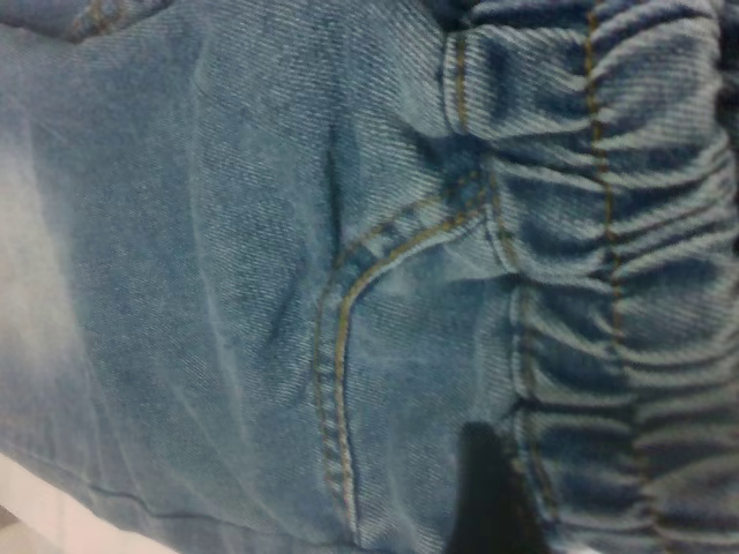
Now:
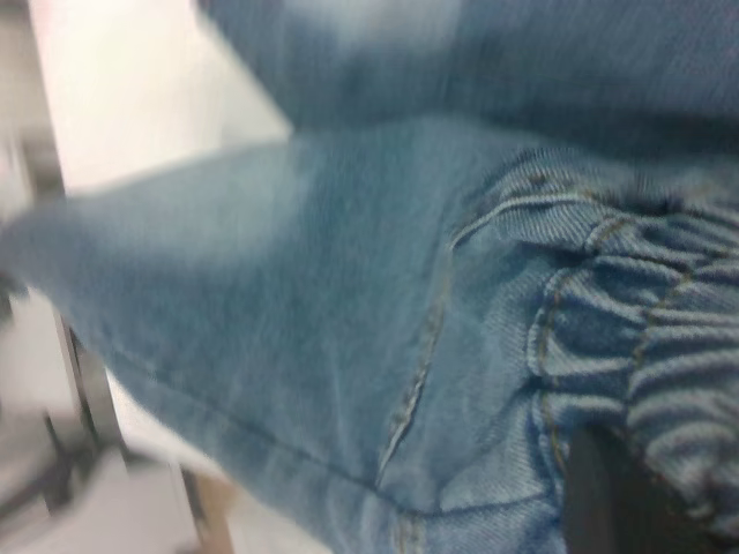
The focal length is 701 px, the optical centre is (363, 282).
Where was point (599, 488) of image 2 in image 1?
on the gripper
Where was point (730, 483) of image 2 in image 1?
on the gripper
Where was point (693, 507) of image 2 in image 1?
on the gripper
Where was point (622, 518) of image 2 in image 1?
on the gripper
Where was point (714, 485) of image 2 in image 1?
on the gripper
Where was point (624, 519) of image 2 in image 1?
on the gripper
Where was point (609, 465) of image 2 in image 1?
on the gripper
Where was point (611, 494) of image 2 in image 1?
on the gripper
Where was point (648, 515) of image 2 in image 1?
on the gripper
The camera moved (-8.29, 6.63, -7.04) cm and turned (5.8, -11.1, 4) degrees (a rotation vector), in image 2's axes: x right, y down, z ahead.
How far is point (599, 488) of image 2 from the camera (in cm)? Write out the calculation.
Same point in image 1: it moves with the camera, so can't triangulate
Depth ~ 9.9 cm
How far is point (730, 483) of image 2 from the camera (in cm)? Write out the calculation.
Same point in image 1: it moves with the camera, so can't triangulate
Depth ~ 10.7 cm
